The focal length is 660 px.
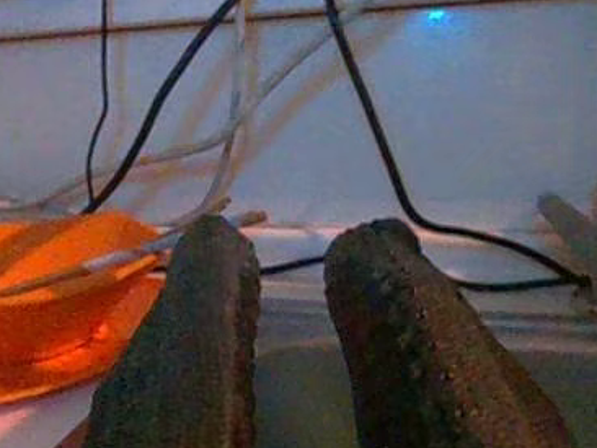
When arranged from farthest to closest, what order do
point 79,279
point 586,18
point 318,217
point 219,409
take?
point 318,217
point 586,18
point 79,279
point 219,409

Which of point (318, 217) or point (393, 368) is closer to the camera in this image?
point (393, 368)

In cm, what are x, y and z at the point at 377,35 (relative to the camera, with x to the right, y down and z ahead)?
(5.4, -13.1, 45.5)

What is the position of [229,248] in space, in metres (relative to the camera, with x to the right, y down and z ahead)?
(-0.010, 0.003, 0.089)

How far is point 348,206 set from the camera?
494mm

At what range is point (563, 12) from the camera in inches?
16.87

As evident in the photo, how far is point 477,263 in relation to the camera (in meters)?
0.464

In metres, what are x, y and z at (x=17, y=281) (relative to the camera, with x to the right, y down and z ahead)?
(-0.196, 0.040, 0.442)

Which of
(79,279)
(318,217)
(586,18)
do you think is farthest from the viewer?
(318,217)

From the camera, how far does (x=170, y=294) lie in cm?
8.0

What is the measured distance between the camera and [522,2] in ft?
1.421

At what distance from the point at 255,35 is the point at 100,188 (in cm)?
17.5

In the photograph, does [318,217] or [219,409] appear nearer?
[219,409]

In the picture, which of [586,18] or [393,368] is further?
[586,18]

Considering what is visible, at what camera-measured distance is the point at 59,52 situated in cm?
51.2

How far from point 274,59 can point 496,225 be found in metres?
0.195

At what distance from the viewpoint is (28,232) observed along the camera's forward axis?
18.18 inches

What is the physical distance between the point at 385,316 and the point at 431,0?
15.74 inches

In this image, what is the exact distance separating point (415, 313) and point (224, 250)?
0.090ft

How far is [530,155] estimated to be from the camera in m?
0.450

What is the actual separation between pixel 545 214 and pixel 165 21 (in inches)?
11.60

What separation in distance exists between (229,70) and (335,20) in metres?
0.106

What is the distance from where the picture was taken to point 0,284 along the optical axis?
1.428 ft
